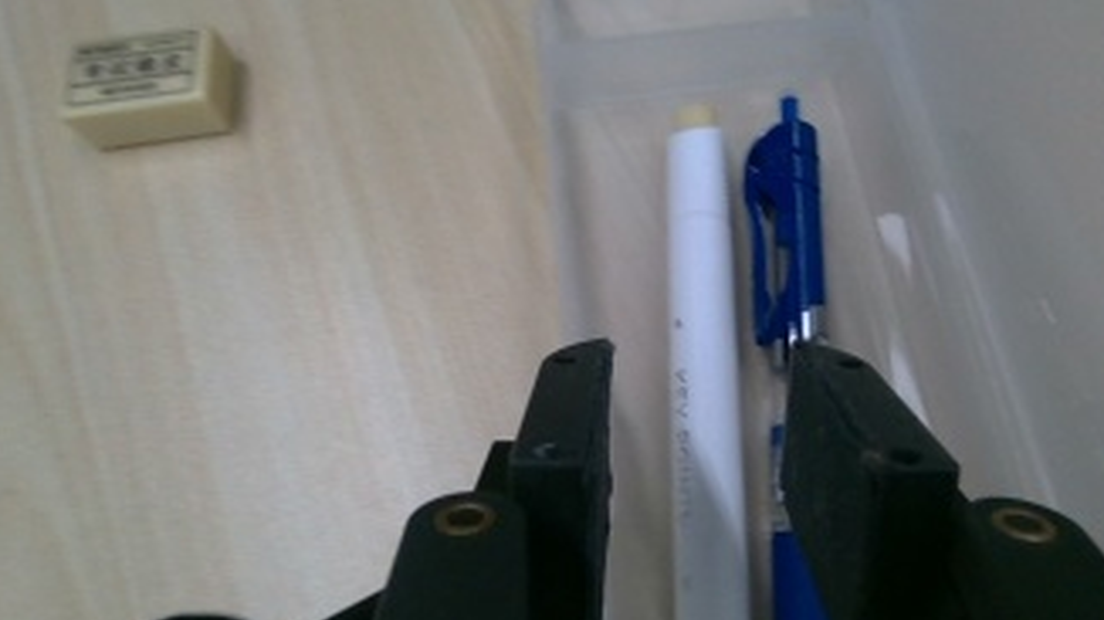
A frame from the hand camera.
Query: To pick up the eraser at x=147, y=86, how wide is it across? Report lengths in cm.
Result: 2.4 cm
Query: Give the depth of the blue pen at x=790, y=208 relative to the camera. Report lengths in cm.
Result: 15.0 cm
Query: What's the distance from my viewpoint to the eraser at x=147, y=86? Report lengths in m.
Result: 0.162 m
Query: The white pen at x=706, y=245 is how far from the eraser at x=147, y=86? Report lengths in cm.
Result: 12.9 cm
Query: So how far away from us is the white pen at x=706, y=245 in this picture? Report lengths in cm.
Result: 14.6 cm
